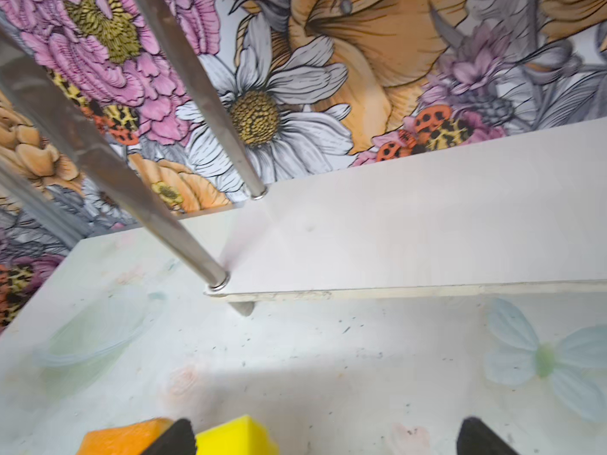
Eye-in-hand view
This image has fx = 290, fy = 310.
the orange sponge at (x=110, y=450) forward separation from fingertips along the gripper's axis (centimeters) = 7.5
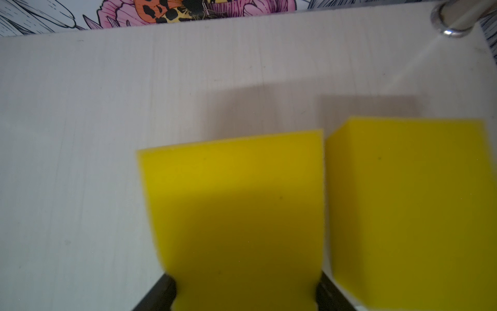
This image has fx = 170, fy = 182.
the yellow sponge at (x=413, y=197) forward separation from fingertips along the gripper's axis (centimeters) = 0.8
